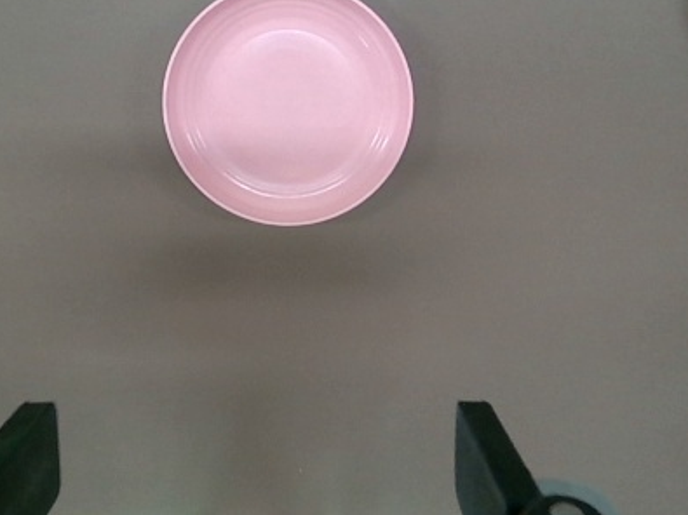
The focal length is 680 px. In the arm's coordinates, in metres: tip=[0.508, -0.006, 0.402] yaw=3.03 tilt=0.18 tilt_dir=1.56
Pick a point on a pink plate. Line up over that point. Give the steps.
Pink plate: pixel (286, 80)
Where the gripper would land: (278, 105)
Offset right in the image ≈ 0.007 m
Offset up in the image ≈ 0.020 m
Image right, in the arm's axes = (cos(yaw), sin(yaw)) = (cos(3.03), sin(3.03)) = (-0.994, 0.111)
Image up, in the arm's axes = (-sin(yaw), cos(yaw)) = (-0.111, -0.994)
Move = offset right × image right + offset up × image up = 0.007 × (-0.994, 0.111) + 0.020 × (-0.111, -0.994) = (-0.009, -0.019) m
Target = tip + move = (0.508, -0.006) + (-0.009, -0.019) = (0.499, -0.025) m
Distance to move = √((-0.009)² + (-0.019)²) = 0.021 m
Already lined up (within 0.02 m)? 0.021 ≥ 0.02, so no
